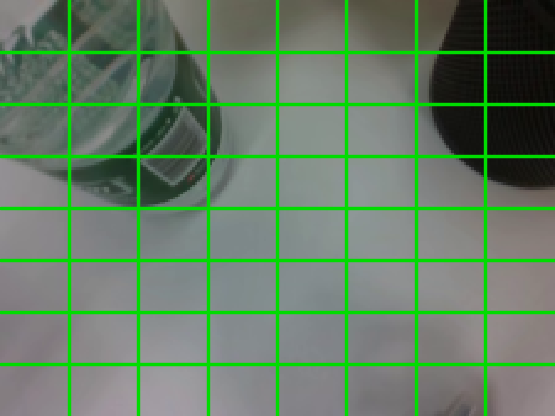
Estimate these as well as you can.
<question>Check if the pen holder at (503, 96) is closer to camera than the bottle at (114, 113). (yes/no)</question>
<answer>no</answer>
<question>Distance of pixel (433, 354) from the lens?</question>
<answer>approximately 19.7 centimeters</answer>
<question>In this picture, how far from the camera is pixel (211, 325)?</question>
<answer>approximately 20.7 centimeters</answer>
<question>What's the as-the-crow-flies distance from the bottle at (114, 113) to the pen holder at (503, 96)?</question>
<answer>approximately 10.9 centimeters</answer>
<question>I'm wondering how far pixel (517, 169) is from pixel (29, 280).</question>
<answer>approximately 19.6 centimeters</answer>
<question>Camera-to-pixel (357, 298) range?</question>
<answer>approximately 20.4 centimeters</answer>
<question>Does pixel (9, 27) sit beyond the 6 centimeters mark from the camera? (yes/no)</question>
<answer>yes</answer>
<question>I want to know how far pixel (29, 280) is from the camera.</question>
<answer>approximately 21.8 centimeters</answer>
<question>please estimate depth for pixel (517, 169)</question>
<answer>approximately 19.1 centimeters</answer>
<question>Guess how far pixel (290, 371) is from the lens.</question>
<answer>approximately 20.1 centimeters</answer>
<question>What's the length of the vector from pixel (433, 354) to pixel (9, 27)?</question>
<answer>approximately 17.0 centimeters</answer>
